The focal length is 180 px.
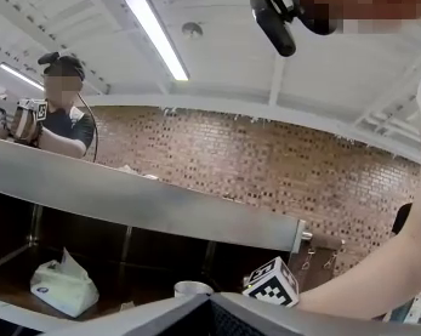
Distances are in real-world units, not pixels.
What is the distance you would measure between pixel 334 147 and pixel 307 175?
0.59 metres

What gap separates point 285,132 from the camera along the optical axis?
2.49 metres

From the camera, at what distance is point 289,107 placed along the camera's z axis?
2563 mm

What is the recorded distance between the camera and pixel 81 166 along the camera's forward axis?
0.23m

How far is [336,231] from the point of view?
80.66 inches

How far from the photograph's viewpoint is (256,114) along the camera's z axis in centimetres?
259.0

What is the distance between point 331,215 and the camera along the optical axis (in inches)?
83.16

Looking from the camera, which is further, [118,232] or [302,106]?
[302,106]

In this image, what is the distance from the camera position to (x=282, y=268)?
0.26 m

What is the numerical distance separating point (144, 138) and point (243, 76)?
166.9 centimetres

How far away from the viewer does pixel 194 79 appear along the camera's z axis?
2.74 m

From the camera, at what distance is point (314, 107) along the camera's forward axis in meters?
2.51

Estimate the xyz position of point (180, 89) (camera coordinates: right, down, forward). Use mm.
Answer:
(-474, -1284, 2912)

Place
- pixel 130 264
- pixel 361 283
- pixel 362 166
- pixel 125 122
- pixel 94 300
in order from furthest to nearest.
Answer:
pixel 125 122 → pixel 362 166 → pixel 130 264 → pixel 94 300 → pixel 361 283

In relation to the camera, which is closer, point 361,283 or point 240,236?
point 361,283

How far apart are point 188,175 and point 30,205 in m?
2.07

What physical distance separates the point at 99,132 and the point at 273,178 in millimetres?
2913

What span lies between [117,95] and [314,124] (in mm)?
3244

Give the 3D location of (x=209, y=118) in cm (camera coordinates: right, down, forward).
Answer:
(-1.4, -72.9, 269.9)

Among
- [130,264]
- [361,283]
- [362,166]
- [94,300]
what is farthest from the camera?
[362,166]

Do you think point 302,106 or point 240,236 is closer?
point 240,236

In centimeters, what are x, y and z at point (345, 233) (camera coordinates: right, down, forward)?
(179.5, 79.0, 202.2)

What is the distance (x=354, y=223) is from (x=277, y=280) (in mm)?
2621
